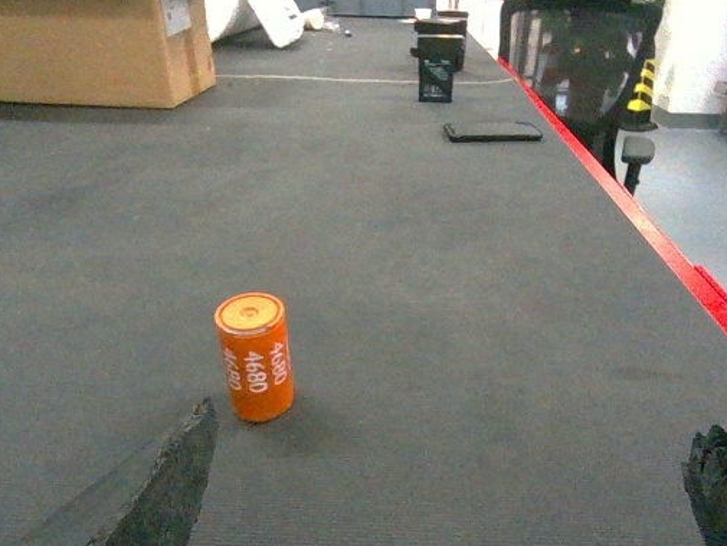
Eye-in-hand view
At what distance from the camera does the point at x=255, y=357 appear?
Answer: Approx. 14.7 inches.
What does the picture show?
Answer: An orange cylinder marked 4680 stands on a long dark grey table between black gripper fingers, with a cardboard box, a flat black phone-like object and other items farther back.
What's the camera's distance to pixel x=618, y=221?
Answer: Approx. 28.6 inches.
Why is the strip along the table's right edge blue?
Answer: The strip along the table's right edge is red, not blue.
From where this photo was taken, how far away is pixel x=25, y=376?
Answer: Approx. 17.7 inches.
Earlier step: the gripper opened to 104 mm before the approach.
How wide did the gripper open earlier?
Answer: 104 mm
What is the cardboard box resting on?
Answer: The dark grey table
